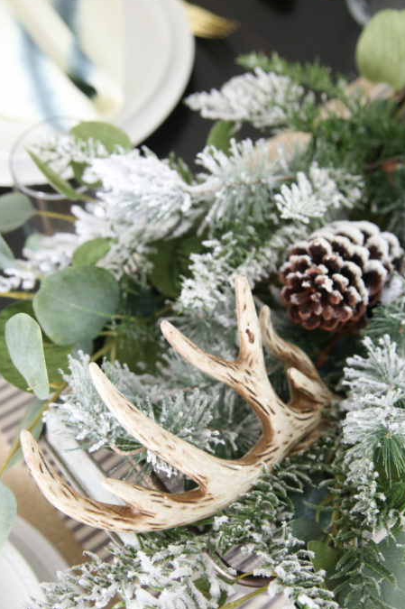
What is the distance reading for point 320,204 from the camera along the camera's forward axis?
337 millimetres

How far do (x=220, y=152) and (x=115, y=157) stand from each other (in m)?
0.06

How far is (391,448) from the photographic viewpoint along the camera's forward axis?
0.28 meters

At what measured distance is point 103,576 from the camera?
0.85 feet

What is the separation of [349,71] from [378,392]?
1.56 ft

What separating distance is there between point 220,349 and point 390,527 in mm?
139

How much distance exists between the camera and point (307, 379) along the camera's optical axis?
1.04ft

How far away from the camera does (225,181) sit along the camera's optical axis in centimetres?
36

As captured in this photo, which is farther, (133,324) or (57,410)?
(133,324)

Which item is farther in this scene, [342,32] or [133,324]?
[342,32]

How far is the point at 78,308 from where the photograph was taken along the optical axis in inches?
13.5

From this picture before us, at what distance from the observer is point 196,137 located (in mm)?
641

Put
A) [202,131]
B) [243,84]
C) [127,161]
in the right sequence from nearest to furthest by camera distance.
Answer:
[127,161], [243,84], [202,131]

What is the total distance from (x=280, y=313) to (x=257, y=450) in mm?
108

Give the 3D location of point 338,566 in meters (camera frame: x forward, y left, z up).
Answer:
(0.26, -0.06, -0.11)

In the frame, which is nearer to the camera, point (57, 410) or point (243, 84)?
point (57, 410)

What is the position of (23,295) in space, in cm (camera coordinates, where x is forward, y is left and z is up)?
(39, 11, 1)

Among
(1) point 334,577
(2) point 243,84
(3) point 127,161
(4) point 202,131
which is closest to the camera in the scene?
(1) point 334,577

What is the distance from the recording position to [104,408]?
29cm

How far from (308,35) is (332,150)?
0.37m

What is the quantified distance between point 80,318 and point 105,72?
1.08 feet

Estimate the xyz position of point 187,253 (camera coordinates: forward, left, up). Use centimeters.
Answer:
(39, 1, 3)

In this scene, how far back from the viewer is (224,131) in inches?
17.0
